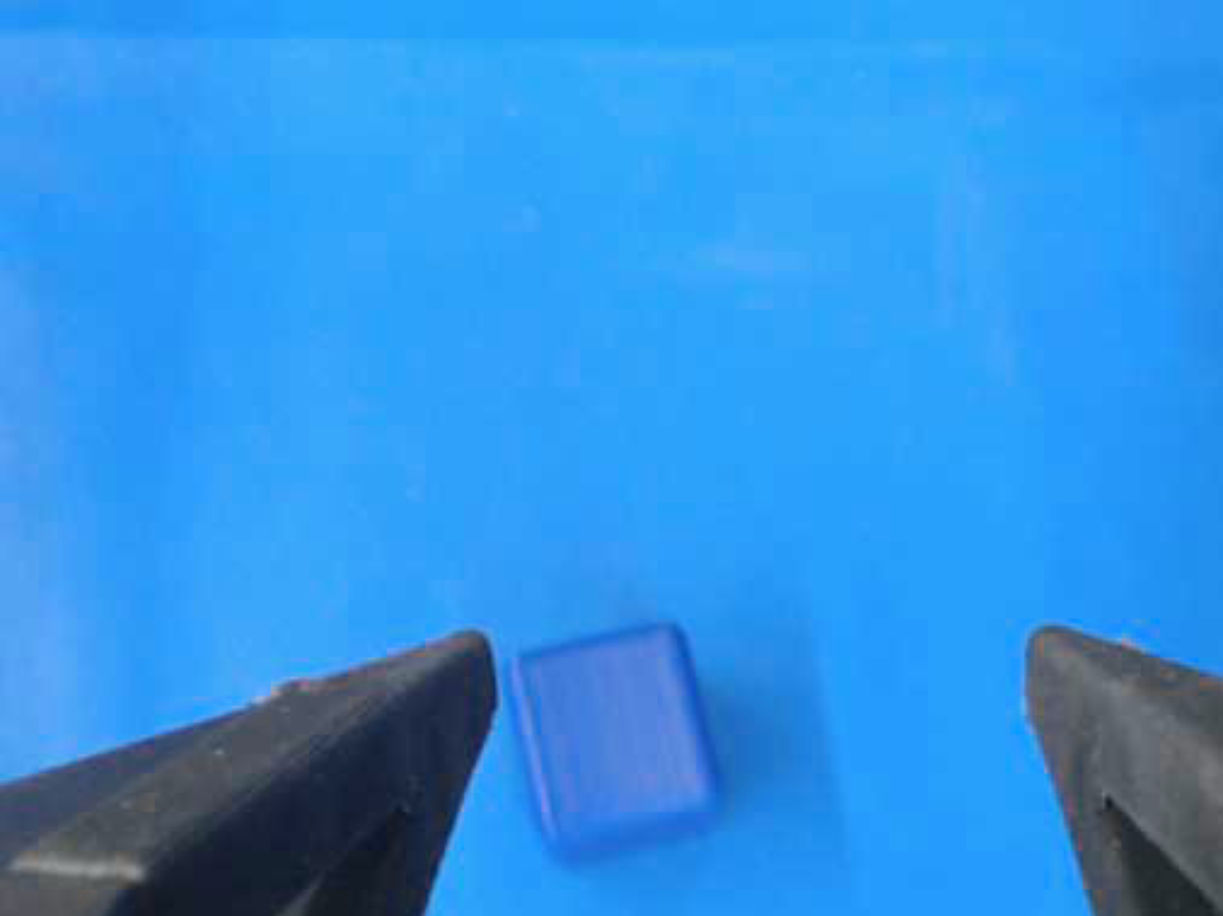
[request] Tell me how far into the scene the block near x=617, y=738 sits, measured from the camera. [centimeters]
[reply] Maybe 32.3cm.
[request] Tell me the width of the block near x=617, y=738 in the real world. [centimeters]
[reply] That'd be about 3.8cm.
